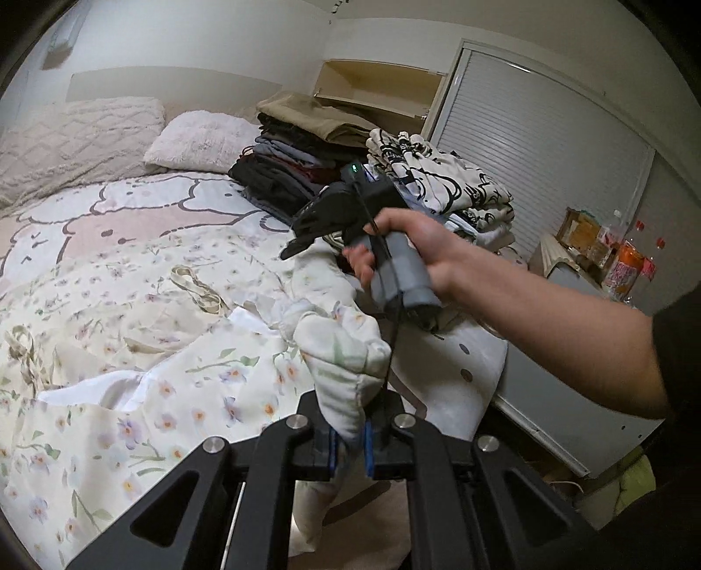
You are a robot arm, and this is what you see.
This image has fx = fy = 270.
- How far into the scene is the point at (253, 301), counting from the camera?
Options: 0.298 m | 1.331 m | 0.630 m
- 0.298 m
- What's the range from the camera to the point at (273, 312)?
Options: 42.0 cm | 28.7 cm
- 28.7 cm
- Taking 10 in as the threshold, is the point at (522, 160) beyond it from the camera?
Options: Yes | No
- Yes
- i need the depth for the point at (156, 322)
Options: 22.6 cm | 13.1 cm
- 22.6 cm
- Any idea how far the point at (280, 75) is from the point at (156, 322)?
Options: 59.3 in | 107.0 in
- 59.3 in
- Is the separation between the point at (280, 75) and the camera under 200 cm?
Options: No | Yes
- Yes
